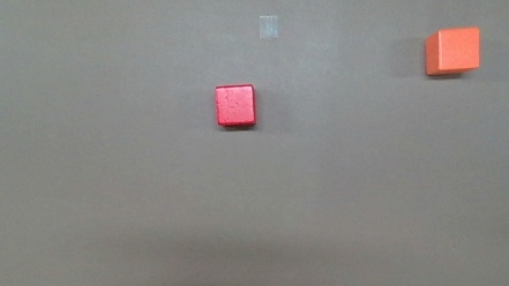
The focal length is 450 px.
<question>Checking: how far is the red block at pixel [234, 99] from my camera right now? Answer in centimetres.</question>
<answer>57.0 centimetres</answer>
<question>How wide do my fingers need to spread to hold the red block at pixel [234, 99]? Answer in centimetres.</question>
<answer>5.0 centimetres</answer>
